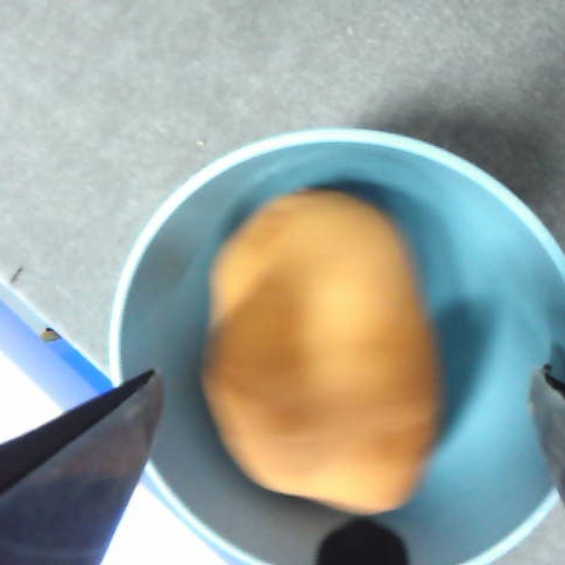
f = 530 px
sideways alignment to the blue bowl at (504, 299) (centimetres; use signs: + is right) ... 4.5
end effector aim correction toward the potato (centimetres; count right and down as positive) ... -0.8, -0.2
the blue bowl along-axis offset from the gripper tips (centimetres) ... 3.1
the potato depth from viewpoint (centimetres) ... 13.1
